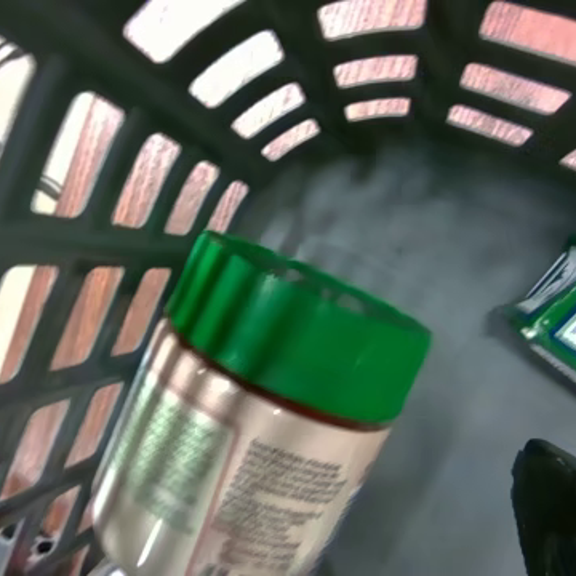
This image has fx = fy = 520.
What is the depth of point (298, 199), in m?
0.17
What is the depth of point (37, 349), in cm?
10.3
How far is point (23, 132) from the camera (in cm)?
7.6
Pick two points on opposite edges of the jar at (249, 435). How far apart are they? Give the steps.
True span: about 5.9 cm
Opposite edges: (135, 382), (359, 486)
Span in the image = sqrt((359 - 135)^2 + (486 - 382)^2) = 247 px
